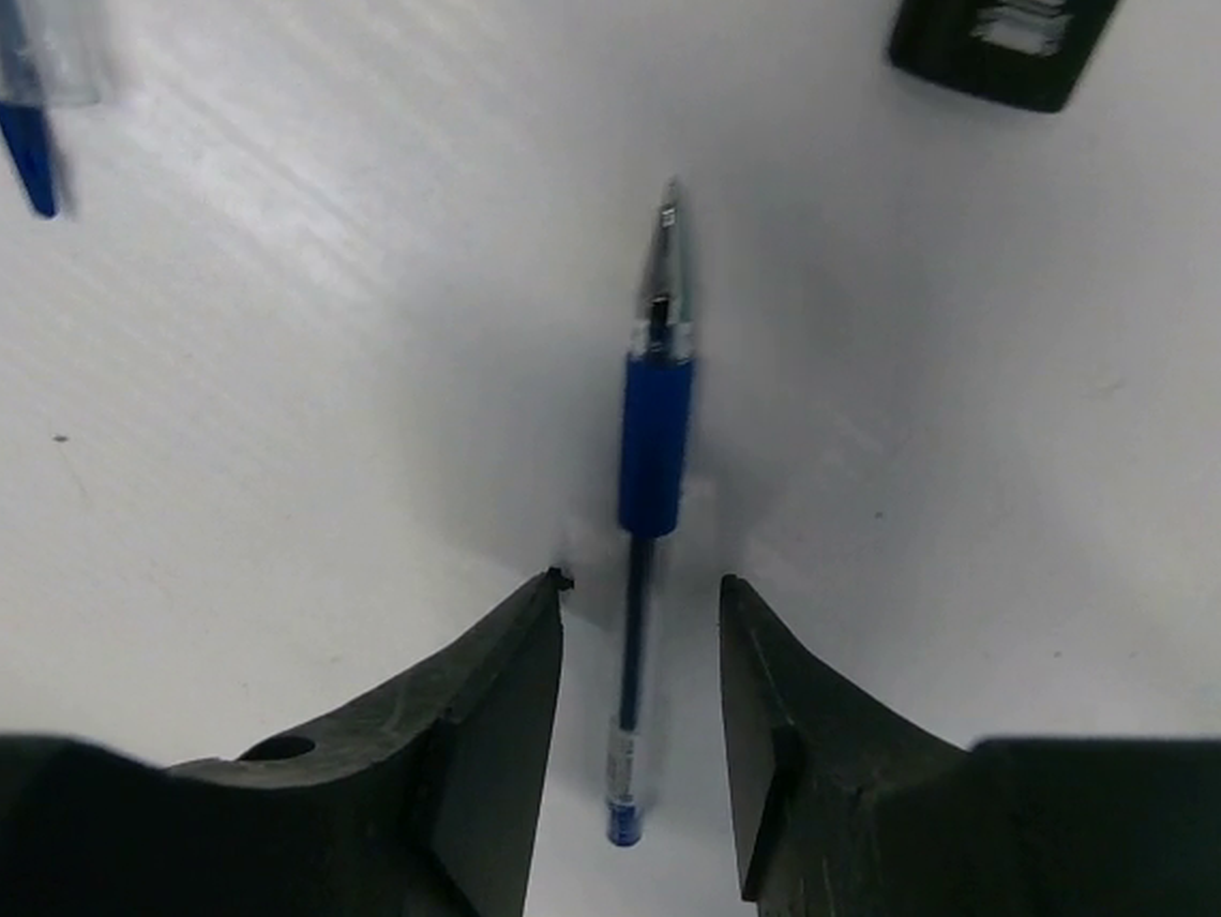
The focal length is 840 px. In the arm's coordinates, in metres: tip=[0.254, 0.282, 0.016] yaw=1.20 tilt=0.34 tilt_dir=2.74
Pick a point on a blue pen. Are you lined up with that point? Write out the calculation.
Blue pen: at (662, 335)
Going straight down, the gripper lands at: (637, 591)
Error right in the picture ~ 0.005 m
Error up in the picture ~ 0.049 m
Picture right, in the arm's axes = (cos(yaw), sin(yaw)) = (cos(1.20), sin(1.20)) = (0.362, 0.932)
Picture up, in the arm's axes = (-sin(yaw), cos(yaw)) = (-0.932, 0.362)
Move = error right * picture right + error up * picture up = 0.005 * (0.362, 0.932) + 0.049 * (-0.932, 0.362) = (-0.044, 0.022) m
Goal = tip + move = (0.254, 0.282) + (-0.044, 0.022) = (0.210, 0.304) m
Distance to move = sqrt((-0.044)**2 + 0.022**2) = 0.049 m
Lined up (within 0.02 m)? 0.049 >= 0.02, so no
